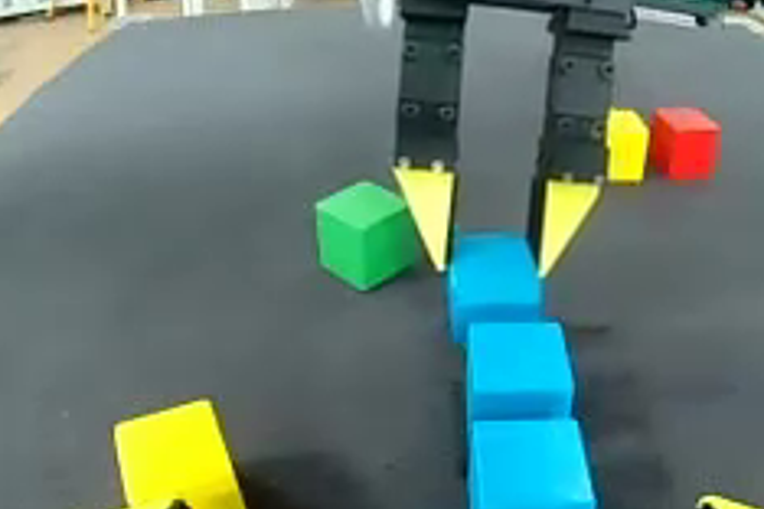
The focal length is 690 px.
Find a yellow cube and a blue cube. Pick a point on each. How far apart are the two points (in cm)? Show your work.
Yellow cube: at (168, 451), depth ≈ 16.8 cm
Blue cube: at (530, 484), depth ≈ 16.9 cm
Gap in the image plane ≈ 9.6 cm
Depth gap = 16.9 − 16.8 = 0.1 cm
Distance = √(gap in the image plane² + depth gap²) = √(9.6² + 0.1²) = 9.6 cm
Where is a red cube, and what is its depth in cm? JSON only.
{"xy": [684, 135], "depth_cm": 36.0}
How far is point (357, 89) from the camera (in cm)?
46.1
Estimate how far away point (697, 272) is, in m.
0.300
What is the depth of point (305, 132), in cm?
40.6
